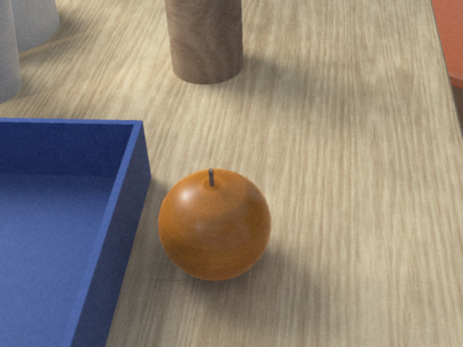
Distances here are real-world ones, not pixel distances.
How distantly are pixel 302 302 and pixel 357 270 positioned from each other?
0.039 m

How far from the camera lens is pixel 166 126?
46.6 centimetres

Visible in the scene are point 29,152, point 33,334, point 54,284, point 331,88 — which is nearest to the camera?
point 33,334

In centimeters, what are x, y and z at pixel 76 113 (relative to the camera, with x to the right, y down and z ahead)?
(-11.6, -4.4, 48.2)

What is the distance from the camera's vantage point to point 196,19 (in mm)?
470

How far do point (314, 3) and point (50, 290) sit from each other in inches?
14.94

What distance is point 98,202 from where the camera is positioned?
0.402m

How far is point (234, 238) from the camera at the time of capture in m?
0.321

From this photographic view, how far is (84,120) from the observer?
397 millimetres

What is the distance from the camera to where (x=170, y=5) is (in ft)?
1.558

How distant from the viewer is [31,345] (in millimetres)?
324

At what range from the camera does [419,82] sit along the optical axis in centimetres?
49.6

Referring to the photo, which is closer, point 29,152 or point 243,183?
point 243,183

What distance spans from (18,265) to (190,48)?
0.690 feet

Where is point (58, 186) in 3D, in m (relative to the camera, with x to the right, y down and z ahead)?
(-0.111, 0.009, 0.415)

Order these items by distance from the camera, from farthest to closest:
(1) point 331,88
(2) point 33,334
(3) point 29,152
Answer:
(1) point 331,88 → (3) point 29,152 → (2) point 33,334

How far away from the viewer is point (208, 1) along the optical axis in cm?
46.1

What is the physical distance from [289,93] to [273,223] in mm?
140

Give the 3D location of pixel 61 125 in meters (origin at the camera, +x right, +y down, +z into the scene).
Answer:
(-0.104, -0.029, 0.397)

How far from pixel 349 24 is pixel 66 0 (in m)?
0.273

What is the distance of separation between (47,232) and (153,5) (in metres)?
0.303
